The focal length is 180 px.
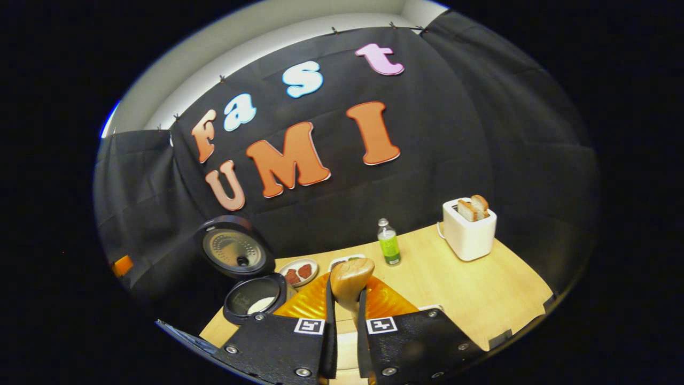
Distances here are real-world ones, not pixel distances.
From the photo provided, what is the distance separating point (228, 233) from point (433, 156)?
82.0 centimetres

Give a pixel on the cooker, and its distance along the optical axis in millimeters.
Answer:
(250, 300), 420 millimeters

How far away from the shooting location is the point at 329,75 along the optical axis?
0.587m

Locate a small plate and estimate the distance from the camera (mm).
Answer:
(300, 271), 688 mm

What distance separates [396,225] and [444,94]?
2.492 ft

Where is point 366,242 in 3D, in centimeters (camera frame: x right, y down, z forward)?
(11.5, 26.3, 82.7)

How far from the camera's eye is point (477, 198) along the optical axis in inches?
16.16

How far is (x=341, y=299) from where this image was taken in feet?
0.336

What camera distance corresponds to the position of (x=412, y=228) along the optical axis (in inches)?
30.51

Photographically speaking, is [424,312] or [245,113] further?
[245,113]

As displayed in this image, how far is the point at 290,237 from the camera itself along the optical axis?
34.45 inches

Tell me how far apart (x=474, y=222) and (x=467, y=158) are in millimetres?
438

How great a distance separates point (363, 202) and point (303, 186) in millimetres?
285

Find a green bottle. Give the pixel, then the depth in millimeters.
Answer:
[388, 244], 534 millimeters

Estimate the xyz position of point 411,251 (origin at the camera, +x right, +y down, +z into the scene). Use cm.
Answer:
(26.9, 24.7, 60.6)

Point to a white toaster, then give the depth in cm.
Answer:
(468, 230), 37.4 cm

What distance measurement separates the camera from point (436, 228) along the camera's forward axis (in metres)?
0.694

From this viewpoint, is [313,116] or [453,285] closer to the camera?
[453,285]

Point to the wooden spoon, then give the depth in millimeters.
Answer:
(349, 276), 102 millimeters

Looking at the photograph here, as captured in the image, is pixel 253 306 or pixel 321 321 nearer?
pixel 321 321

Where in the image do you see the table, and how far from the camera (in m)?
(470, 293), 0.286 m

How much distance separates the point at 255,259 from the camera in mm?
441

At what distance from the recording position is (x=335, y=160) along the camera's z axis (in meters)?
0.716
